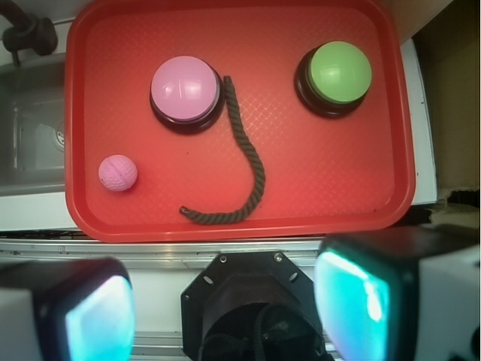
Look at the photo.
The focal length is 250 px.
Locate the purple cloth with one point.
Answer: not in this picture
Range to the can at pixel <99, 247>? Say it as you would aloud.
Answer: can't see any can
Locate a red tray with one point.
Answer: <338, 172>
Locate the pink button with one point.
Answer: <186, 90>
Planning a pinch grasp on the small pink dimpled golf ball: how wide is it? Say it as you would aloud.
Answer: forty-two millimetres
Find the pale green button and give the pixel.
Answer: <338, 75>
